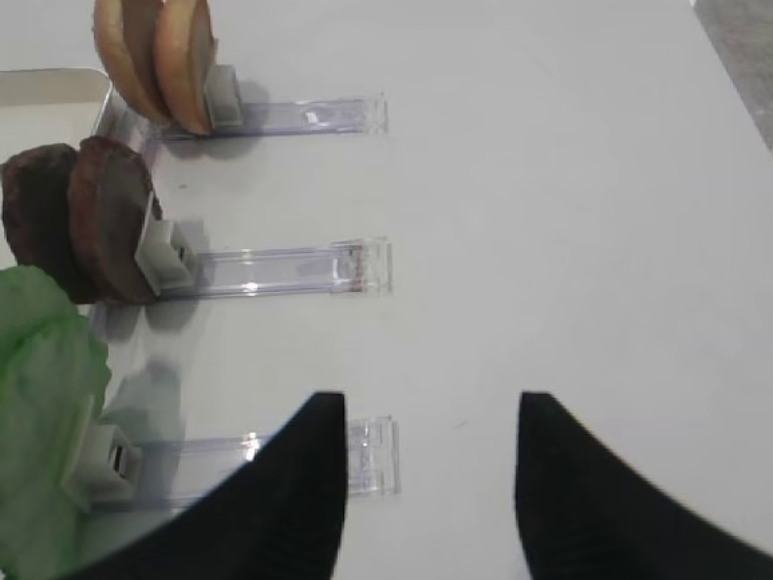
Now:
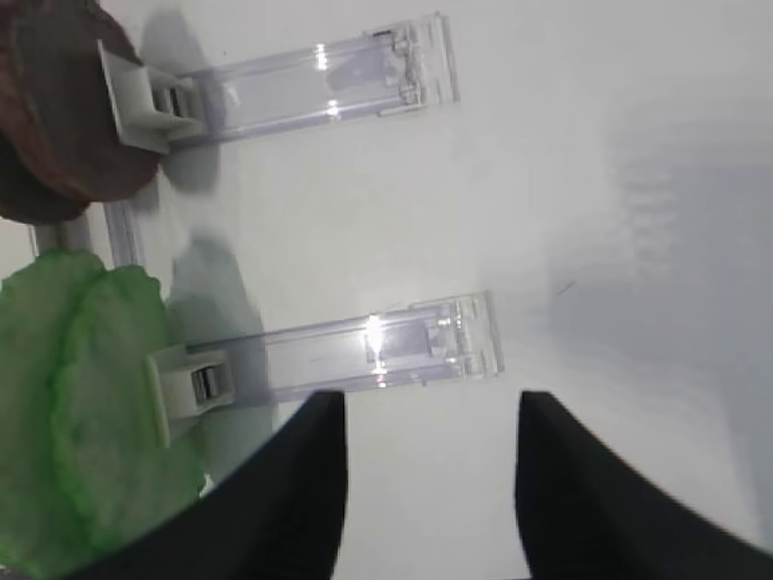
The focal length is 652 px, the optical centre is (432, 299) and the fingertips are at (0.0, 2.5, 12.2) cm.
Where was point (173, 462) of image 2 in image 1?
[58, 515]
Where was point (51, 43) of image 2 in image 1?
[118, 188]
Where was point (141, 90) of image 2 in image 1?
[165, 230]
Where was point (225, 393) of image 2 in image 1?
[129, 482]
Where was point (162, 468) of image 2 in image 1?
[47, 508]
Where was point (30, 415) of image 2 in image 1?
out of view
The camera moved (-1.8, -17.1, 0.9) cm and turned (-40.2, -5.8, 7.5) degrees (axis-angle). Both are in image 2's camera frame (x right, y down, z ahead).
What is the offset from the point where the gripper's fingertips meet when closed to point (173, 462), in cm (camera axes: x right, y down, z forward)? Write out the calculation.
In image 1: (58, 515)
Lens distortion: small
Without the rotation = (58, 515) rotated by (40.2, 5.8, -7.5) degrees = (142, 82)
Shift in y = 82 - 462 = -380 px
Pixels from centre = 82 - 299 = -217 px
Depth = (focal length * move down - pixels from centre * move ahead) / shift = (652 * (-17.1) - (-217) * 0.9) / (-380) = (-11149.2 - (-195.3)) / (-380) = -10953.9 / (-380) = 28.8 cm
Right of the camera = (x - centre x) * depth / focal length = (173 - 432) * 28.8 / 652 = -11.4 cm
Down from the camera = (y - centre y) * depth / focal length = (462 - 299) * 28.8 / 652 = 7.2 cm
From the fingertips = (right, down, depth) - fingertips = (-11.4, 7.2, 28.8) - (0.0, 2.5, 12.2) = (-11.4, 4.7, 16.6) cm
Would the fingertips close on that exact spot? no
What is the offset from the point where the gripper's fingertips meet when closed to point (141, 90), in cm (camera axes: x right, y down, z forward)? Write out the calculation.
In image 1: (165, 230)
Lens distortion: small
Without the rotation = (165, 230) rotated by (40.2, 5.8, -7.5) degrees = (108, -306)
Shift in y = -306 - 90 = -396 px
Pixels from centre = -306 - 299 = -605 px
Depth = (focal length * move down - pixels from centre * move ahead) / shift = (652 * (-17.1) - (-605) * 0.9) / (-396) = (-11149.2 - (-544.5)) / (-396) = -10604.7 / (-396) = 26.8 cm
Right of the camera: about -11.8 cm
Down from the camera: about -8.5 cm
From the fingertips = (right, down, depth) - fingertips = (-11.8, -8.5, 26.8) - (0.0, 2.5, 12.2) = (-11.8, -11.0, 14.6) cm
Would the fingertips close on that exact spot? no
